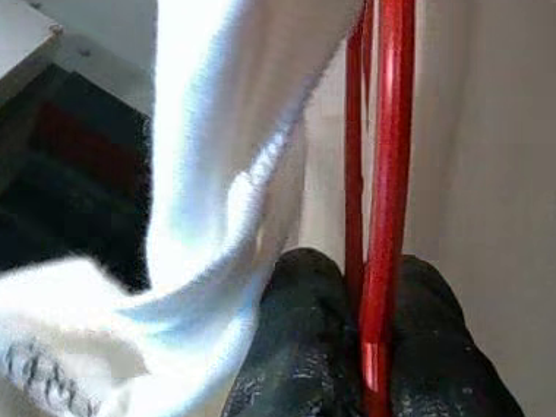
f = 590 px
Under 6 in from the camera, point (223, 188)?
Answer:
yes
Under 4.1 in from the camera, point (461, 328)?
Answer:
yes
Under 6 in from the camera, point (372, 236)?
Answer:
yes
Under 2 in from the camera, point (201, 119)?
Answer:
no
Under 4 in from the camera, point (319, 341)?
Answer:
yes
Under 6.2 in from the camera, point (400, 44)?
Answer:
yes
